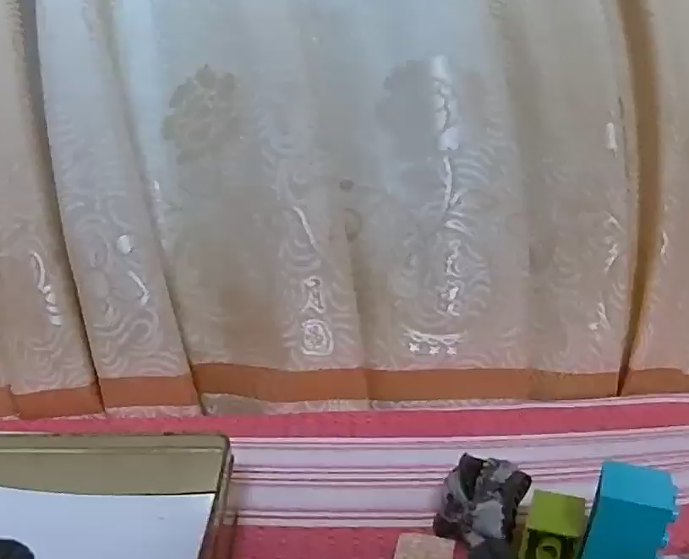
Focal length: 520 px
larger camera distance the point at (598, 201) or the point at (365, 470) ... the point at (598, 201)
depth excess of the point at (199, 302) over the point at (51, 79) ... 4 inches
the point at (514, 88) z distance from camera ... 17 inches
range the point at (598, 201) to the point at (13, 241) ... 20 inches
